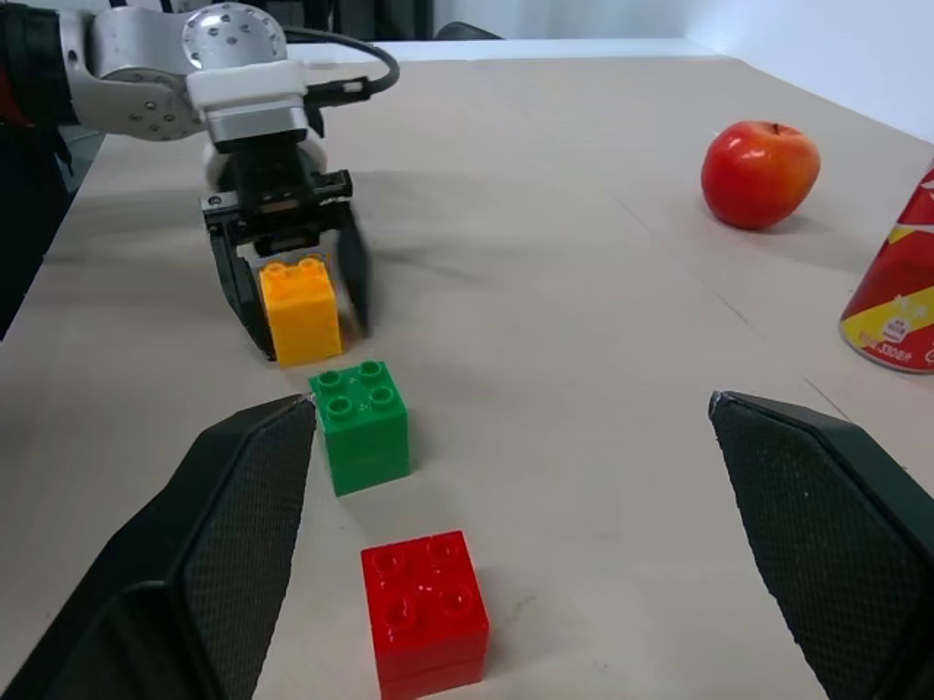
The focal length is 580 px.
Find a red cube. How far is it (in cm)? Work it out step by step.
Position in the image: (423, 611)
Edges: (371, 626), (484, 605)
Span in pixels = √((484 − 371)² + (626 − 605)²) = 115 px
Physical span ≈ 3.3 cm
Depth = focal length × physical span / span in pixels = 580 × 3.3 / 115 = 16.6 cm
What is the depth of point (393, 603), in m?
0.168
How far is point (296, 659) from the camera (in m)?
0.185
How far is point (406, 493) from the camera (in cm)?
23.8
